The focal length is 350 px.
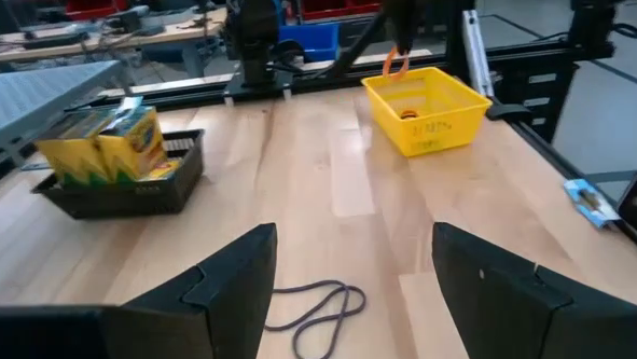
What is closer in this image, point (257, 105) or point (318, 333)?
point (318, 333)

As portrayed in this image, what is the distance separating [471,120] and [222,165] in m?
0.315

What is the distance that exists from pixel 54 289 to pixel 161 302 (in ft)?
1.120

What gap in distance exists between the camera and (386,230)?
326mm

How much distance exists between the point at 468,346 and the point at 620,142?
2310 millimetres

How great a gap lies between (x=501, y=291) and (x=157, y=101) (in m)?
0.695

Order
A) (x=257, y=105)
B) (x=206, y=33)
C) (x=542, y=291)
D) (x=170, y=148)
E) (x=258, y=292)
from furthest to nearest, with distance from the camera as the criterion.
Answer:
(x=206, y=33) > (x=257, y=105) > (x=170, y=148) > (x=258, y=292) > (x=542, y=291)

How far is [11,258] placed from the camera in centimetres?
36.1

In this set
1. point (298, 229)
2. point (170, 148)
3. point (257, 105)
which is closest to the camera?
point (298, 229)

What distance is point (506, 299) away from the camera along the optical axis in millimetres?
69

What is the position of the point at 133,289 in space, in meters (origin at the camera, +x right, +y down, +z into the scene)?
(-0.161, 0.096, 0.304)

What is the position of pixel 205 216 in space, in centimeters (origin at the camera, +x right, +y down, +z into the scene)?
(-12.2, 4.0, 37.9)

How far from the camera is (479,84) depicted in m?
0.550

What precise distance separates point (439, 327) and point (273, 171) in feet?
0.869

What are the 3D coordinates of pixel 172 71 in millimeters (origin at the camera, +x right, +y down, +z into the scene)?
(-1041, -771, 2506)

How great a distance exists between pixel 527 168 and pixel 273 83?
440 mm

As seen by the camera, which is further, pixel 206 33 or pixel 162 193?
pixel 206 33

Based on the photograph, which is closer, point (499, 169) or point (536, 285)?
point (536, 285)

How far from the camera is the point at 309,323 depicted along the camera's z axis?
254 mm

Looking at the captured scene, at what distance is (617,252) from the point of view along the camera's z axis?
0.886 feet

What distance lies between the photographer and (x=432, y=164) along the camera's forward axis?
40.4 centimetres

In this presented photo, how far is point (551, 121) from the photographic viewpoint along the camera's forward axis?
65.7cm

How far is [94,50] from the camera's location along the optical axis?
66.54 inches
